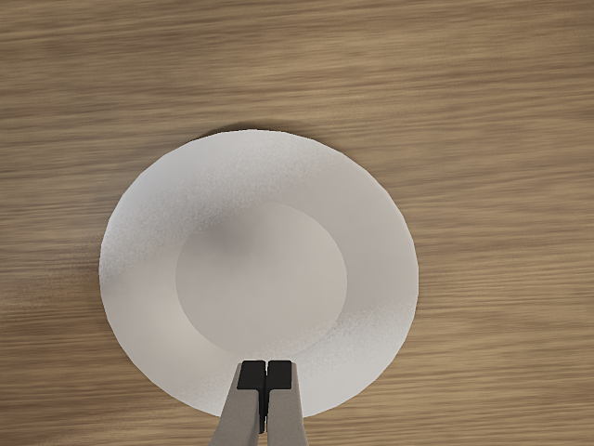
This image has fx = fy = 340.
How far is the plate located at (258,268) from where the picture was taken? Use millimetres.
Roughly 231 mm.
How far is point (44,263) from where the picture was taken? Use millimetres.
Roughly 235 mm.
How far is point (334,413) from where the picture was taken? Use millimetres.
Roughly 269 mm.
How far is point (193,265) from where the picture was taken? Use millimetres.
Roughly 231 mm.
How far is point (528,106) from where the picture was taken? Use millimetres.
Roughly 206 mm.
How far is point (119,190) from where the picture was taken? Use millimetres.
Roughly 221 mm.
